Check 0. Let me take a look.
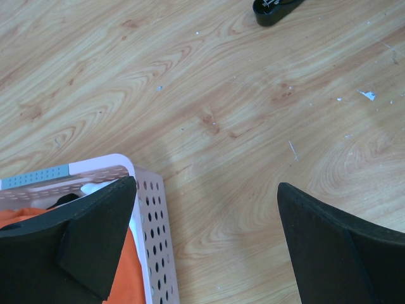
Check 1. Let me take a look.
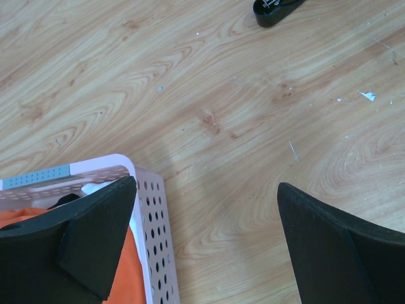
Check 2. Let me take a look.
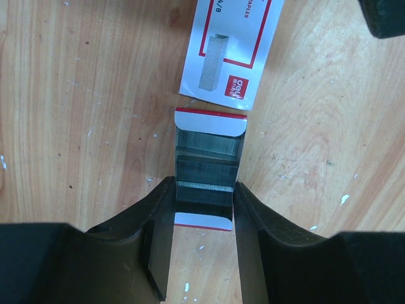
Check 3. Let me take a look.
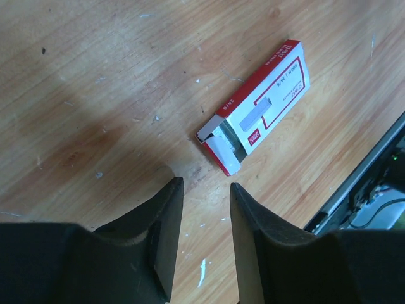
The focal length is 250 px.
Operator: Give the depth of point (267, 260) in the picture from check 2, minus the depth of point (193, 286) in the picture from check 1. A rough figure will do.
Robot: -203 mm
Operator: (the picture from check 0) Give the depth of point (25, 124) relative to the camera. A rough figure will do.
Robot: around 352 mm
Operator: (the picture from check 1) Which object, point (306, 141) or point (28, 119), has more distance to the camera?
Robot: point (28, 119)
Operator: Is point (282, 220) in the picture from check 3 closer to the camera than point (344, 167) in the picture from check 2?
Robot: yes
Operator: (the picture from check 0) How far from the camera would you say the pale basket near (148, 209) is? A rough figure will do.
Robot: around 227 mm
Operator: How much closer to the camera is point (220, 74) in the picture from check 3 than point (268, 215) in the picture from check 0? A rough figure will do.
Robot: 118 mm
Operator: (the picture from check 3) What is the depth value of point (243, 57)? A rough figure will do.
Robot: around 144 mm
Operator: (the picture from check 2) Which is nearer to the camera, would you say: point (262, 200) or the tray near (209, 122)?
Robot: the tray near (209, 122)
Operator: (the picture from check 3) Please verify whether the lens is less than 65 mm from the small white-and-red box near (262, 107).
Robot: no
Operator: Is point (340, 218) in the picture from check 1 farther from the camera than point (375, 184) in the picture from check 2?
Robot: no
